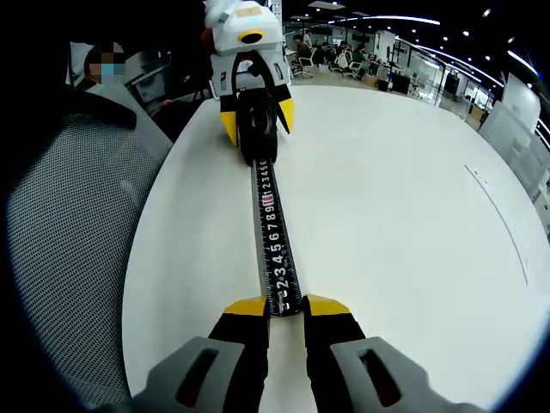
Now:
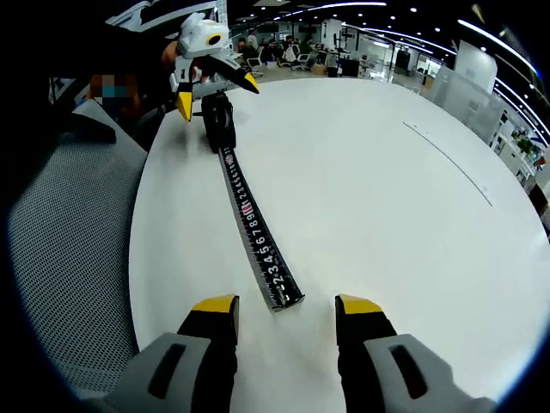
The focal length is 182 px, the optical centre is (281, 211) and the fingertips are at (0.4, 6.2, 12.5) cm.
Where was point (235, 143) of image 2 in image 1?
[275, 154]
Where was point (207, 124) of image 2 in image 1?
[242, 126]
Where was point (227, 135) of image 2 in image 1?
[266, 145]
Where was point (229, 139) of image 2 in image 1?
[269, 151]
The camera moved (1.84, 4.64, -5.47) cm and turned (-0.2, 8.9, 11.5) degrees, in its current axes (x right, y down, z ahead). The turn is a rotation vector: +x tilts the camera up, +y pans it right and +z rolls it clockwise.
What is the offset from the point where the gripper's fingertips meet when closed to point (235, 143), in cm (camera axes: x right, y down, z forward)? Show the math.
Match in image 1: (275, 154)
Lens distortion: too large to triangulate
Depth ≈ 26.4 cm
Right of the camera ≈ -7.3 cm
Down from the camera ≈ -10.7 cm
From the fingertips = (right, down, depth) - fingertips = (-7.3, -10.7, 26.4) - (0.4, 6.2, 12.5) = (-7.7, -16.9, 13.9) cm
If I closed now, would that point be between the fingertips? no
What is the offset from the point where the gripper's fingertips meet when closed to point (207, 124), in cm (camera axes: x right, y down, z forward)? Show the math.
Match in image 1: (242, 126)
Lens distortion: too large to triangulate
Depth ≈ 24.4 cm
Right of the camera ≈ -11.6 cm
Down from the camera ≈ -13.6 cm
From the fingertips = (right, down, depth) - fingertips = (-11.6, -13.6, 24.4) - (0.4, 6.2, 12.5) = (-12.0, -19.8, 11.9) cm
If I closed now, would that point be between the fingertips? no
